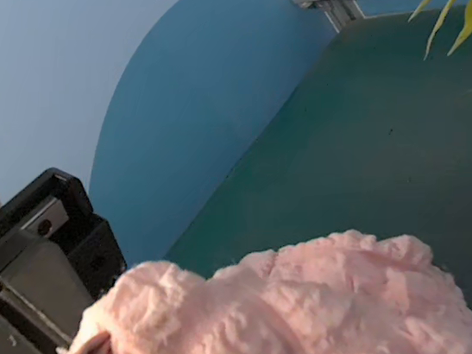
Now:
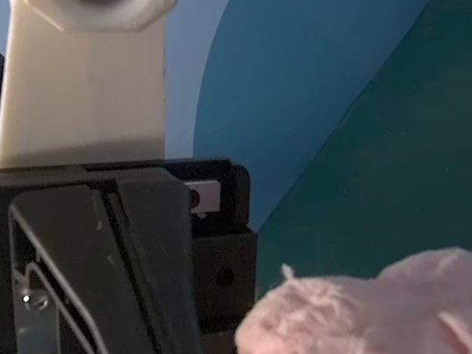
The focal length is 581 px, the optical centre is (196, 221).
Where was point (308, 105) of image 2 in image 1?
[196, 163]
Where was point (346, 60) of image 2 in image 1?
[230, 126]
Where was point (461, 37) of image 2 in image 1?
[328, 111]
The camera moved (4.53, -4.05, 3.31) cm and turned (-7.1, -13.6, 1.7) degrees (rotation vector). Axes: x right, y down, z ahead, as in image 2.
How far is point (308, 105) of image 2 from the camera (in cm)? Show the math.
Match in image 1: (196, 163)
Lens distortion: small, but non-square pixels can throw off triangulation
Depth by eye ≈ 77.8 cm
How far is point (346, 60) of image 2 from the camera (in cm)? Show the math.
Match in image 1: (230, 126)
Lens distortion: small, but non-square pixels can throw off triangulation
Depth by eye ≈ 76.7 cm
